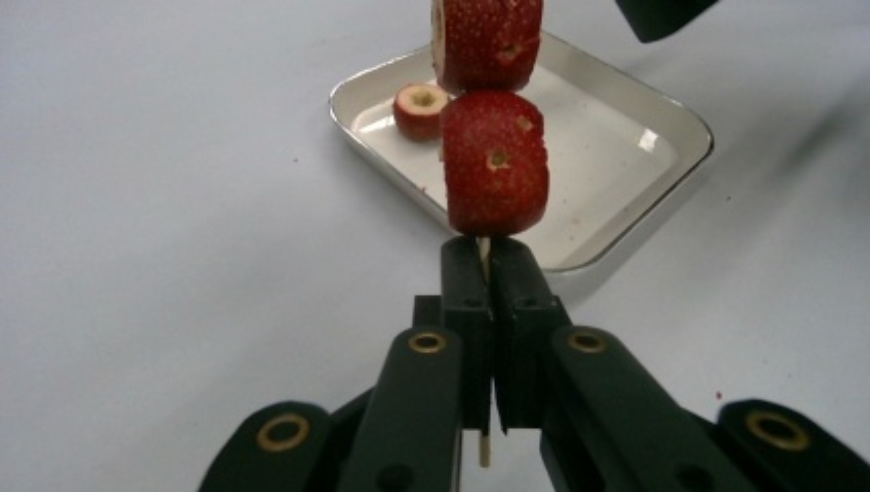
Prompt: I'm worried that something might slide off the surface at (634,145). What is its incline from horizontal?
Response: 1 degree.

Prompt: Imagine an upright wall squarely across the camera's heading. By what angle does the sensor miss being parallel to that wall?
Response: 52 degrees.

